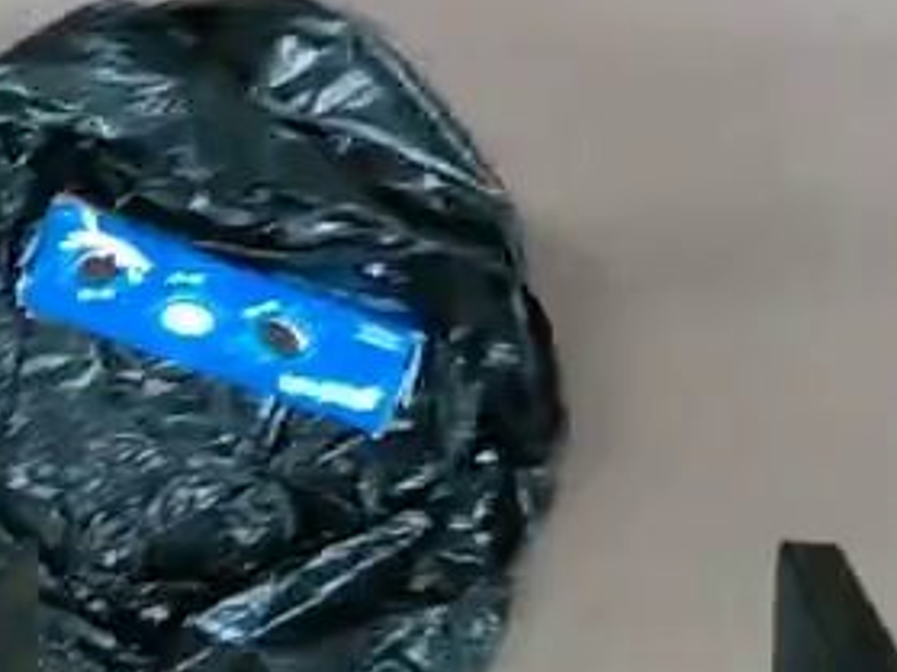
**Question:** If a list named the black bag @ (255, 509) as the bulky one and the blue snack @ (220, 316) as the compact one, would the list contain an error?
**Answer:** no

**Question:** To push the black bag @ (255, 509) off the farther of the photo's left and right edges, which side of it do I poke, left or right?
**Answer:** left

